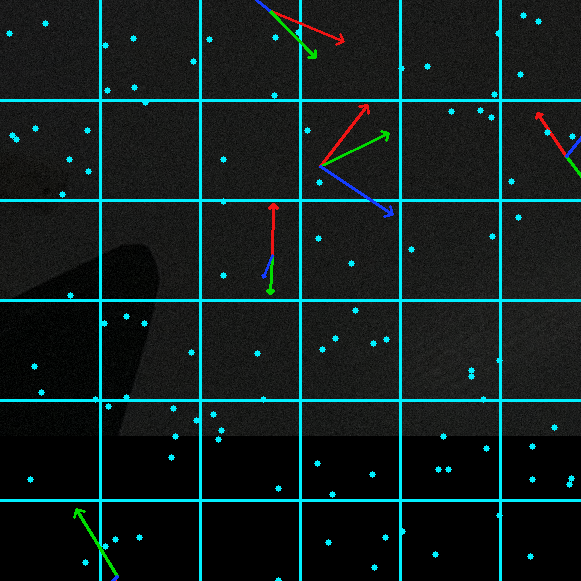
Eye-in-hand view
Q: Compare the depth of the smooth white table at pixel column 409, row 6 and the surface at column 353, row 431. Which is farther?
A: smooth white table at pixel column 409, row 6
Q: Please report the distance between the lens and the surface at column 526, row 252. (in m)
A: 0.363
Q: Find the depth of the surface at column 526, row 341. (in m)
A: 0.349
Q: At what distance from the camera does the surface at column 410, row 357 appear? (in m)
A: 0.349
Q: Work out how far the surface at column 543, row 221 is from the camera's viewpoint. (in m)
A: 0.369
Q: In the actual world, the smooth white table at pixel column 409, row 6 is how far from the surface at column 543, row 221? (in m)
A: 0.150
